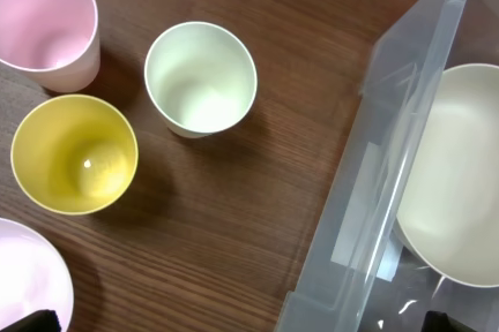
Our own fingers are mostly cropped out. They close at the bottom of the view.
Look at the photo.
distance from fingertips to the yellow cup seen at (73, 150) (inches): 10.4
distance from fingertips to the pink cup seen at (31, 24) (inches): 12.2
